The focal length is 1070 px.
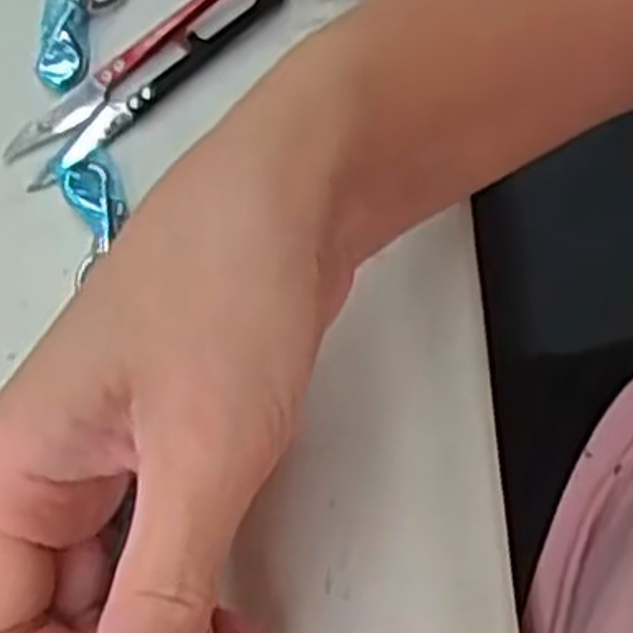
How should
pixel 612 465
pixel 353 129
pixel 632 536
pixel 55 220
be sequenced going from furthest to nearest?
pixel 612 465, pixel 632 536, pixel 55 220, pixel 353 129

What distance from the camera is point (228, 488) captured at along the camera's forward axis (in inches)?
8.04

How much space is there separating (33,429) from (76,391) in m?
0.011

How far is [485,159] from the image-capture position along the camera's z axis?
0.927ft

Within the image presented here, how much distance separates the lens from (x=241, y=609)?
0.269 meters

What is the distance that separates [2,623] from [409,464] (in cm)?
11.8

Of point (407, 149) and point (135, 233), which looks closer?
point (135, 233)

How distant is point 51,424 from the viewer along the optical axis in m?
0.210

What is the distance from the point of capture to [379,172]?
247mm

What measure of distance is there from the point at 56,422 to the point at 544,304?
317mm

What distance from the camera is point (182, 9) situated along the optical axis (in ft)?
1.139

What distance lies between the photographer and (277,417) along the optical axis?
20.9 centimetres

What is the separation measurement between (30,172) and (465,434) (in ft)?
0.501

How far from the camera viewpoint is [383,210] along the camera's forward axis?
0.255 metres

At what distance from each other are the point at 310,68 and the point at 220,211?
4.0cm

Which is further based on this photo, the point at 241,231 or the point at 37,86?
the point at 37,86

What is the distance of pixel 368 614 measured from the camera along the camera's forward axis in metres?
0.274

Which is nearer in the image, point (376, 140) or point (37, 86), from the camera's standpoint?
point (376, 140)

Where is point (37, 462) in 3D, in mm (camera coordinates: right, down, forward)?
(-55, 29, 209)

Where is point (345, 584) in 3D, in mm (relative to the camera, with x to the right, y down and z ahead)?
(7, 69, 276)

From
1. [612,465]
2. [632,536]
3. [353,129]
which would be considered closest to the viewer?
[353,129]

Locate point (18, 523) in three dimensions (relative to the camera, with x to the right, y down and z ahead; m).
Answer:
(-0.060, 0.042, 0.212)

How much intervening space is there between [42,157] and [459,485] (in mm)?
159
